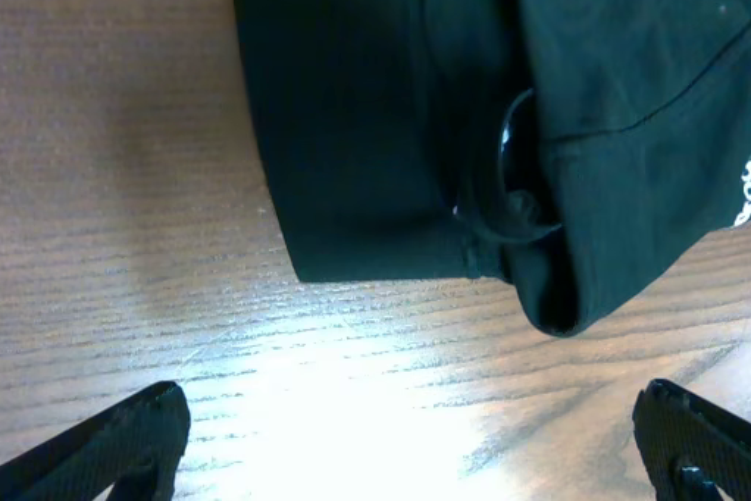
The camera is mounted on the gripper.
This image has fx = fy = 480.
### Pick right or left: which side of the black cloth at (701, 72) is the gripper on in the image?
[A] right
[B] left
B

### what's the camera-frame offset from the black cloth at (701, 72) to the white logo at (748, 177) (left/right, up/down, forward/back)?
[A] right by 0.02 metres, up by 0.05 metres and forward by 0.00 metres
[B] left by 0.02 metres, down by 0.05 metres and forward by 0.00 metres
[C] left by 0.02 metres, up by 0.05 metres and forward by 0.00 metres
[D] right by 0.02 metres, down by 0.05 metres and forward by 0.00 metres
D

